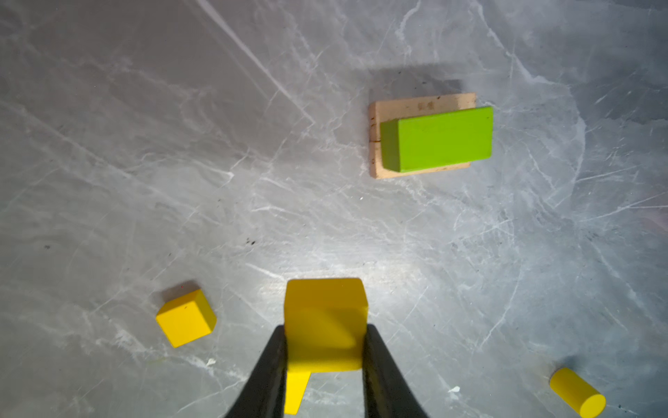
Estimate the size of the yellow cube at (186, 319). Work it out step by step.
True span ≈ 3.2 cm
Opposite edges: (177, 298), (195, 339)
Span in pixels = √((195 − 177)² + (339 − 298)²) = 45 px
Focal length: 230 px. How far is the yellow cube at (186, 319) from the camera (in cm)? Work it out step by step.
Distance from the camera = focal length × true span / span in pixels = 230 × 3.2 / 45 = 16.4 cm
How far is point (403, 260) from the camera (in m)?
0.20
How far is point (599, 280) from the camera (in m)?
0.24
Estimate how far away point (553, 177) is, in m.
0.21
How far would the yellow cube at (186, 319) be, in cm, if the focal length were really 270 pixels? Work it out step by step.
Distance from the camera = focal length × true span / span in pixels = 270 × 3.2 / 45 = 19.2 cm
